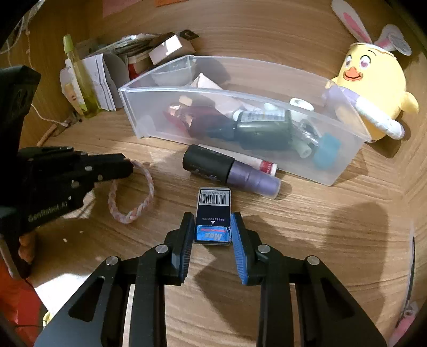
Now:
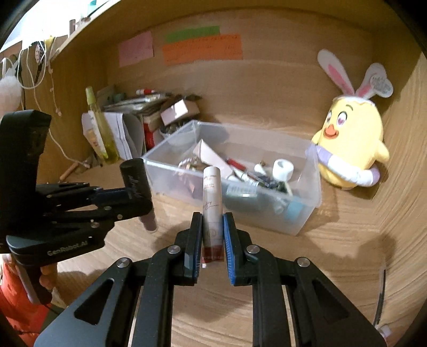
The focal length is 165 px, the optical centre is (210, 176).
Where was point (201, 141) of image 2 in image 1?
[199, 76]
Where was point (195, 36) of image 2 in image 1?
out of view
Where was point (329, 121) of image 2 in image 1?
[349, 64]
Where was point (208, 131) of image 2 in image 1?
[207, 66]
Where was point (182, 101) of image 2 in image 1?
[175, 36]
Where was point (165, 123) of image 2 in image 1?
[155, 62]
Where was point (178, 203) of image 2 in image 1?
[170, 145]
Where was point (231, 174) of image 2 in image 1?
[240, 108]
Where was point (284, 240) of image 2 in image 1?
[318, 191]
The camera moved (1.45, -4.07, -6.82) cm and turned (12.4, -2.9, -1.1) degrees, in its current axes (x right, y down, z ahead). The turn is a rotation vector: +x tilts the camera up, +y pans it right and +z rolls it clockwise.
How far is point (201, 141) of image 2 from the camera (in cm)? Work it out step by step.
Same point in image 1: (199, 76)
Lens distortion: too large to triangulate
Depth by eye: about 34.3 cm
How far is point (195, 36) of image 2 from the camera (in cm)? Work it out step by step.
Same point in image 1: out of view, so can't triangulate
Depth by eye: about 28.8 cm
